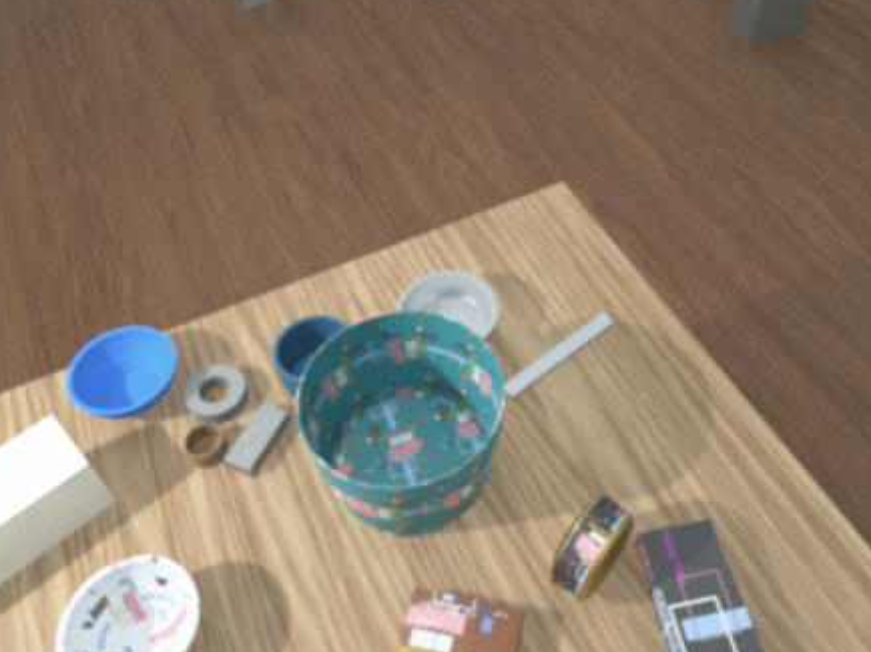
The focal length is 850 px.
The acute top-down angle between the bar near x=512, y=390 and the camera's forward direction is 57°.
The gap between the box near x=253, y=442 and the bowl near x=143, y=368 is 88 millimeters.
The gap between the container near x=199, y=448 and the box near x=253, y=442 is 8 millimeters.
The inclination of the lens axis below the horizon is 53°.
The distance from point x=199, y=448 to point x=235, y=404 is 53 millimeters.
